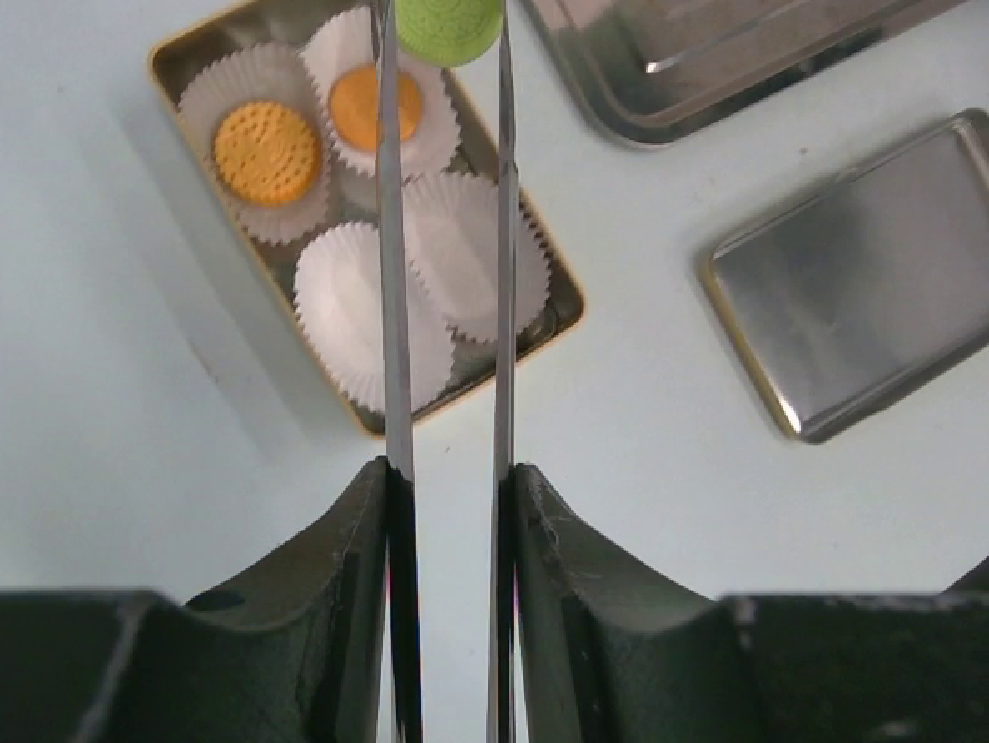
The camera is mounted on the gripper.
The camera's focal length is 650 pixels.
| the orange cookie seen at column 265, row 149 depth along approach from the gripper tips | 204 millimetres |
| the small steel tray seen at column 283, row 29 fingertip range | 252 millimetres |
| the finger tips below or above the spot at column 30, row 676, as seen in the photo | above |
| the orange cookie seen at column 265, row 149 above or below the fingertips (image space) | above |
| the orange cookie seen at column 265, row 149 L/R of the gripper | left |
